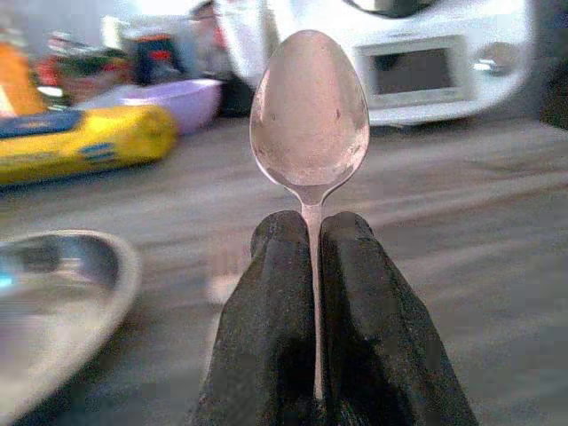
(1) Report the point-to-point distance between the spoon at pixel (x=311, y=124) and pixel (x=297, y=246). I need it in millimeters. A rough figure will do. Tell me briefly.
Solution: I get 59 millimetres.
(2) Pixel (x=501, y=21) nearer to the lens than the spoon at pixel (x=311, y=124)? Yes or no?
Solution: No.
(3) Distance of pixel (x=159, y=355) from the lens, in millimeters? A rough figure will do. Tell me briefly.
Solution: Pixel (x=159, y=355) sits about 177 millimetres away.
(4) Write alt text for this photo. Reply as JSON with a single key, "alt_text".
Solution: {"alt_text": "A dark two-fingered gripper holds a metal spoon upright above a gray wood-grain surface, with a metal bowl, a fork, a yellow package and a purple bowl blurred around it."}
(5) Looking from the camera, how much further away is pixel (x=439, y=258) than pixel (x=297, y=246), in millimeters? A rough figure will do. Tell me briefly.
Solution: Around 144 millimetres, I think.
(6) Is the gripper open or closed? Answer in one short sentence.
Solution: The gripper is closed, with its fingers pinched around an object.
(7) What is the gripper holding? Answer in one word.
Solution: Spoon
